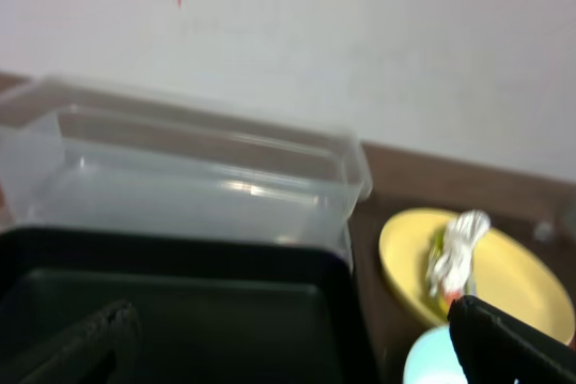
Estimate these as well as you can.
Robot, how far forward along the gripper's pointing direction is the black tray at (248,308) from your fingertips? Roughly is fine. approximately 142 millimeters
Measure the sideways offset of the black tray from the jaws. Roughly is fine. left 35 millimeters
